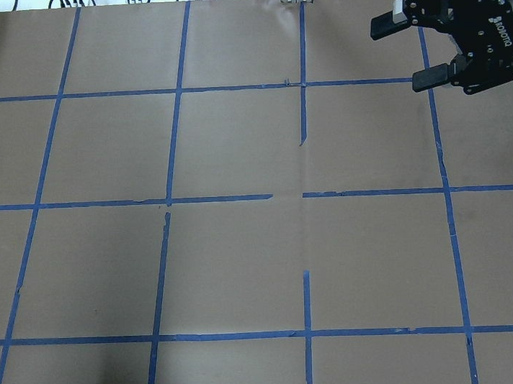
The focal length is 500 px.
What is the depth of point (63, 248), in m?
0.87
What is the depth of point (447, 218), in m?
0.85
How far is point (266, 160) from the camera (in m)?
0.92
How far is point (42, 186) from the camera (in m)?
0.92
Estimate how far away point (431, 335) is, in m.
0.77
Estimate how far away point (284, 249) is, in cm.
84.4
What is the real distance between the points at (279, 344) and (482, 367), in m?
0.31
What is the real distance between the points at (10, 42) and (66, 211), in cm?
44.8
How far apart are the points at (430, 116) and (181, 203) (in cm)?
48.4
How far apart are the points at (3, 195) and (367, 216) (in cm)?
65.6
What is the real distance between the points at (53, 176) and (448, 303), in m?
0.73
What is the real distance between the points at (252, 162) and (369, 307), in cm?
33.1
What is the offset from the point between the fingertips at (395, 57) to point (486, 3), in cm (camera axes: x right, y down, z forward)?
5.7, -1.8, -8.9
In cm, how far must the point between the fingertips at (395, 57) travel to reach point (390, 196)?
40.0
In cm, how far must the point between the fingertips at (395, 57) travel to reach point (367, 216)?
40.0
